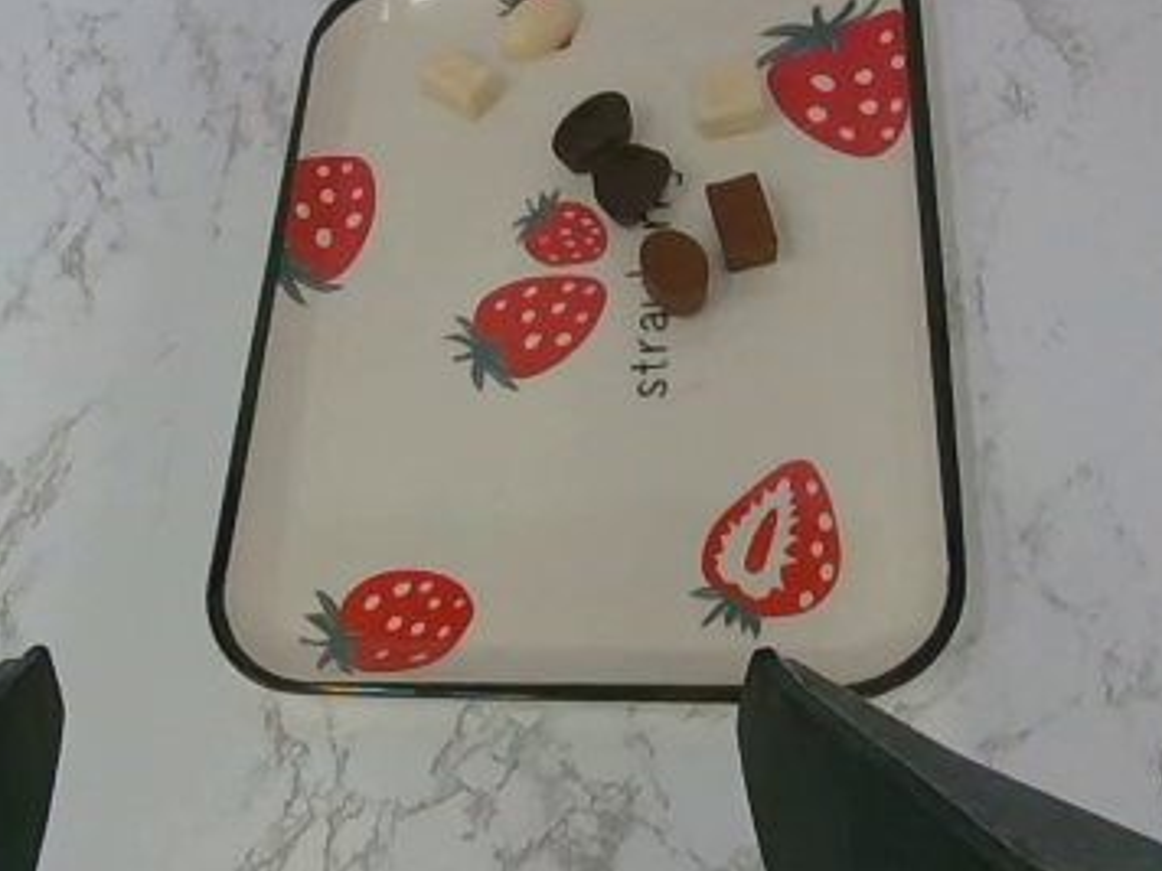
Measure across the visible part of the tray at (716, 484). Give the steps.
Physical size ~ 26.7 cm
Edges: (255, 338), (942, 294)
Size in the image = sqrt((942 - 255)**2 + (338 - 294)**2) = 688 px
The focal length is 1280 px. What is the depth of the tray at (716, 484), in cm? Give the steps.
Distance from the camera = focal length * physical size / size in the image = 1280 * 26.7 / 688 = 49.7 cm
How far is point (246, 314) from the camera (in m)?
0.556
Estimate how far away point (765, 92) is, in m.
0.525
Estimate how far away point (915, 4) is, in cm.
51.3
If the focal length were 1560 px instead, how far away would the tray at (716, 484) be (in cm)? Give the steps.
Distance from the camera = focal length * physical size / size in the image = 1560 * 26.7 / 688 = 60.5 cm
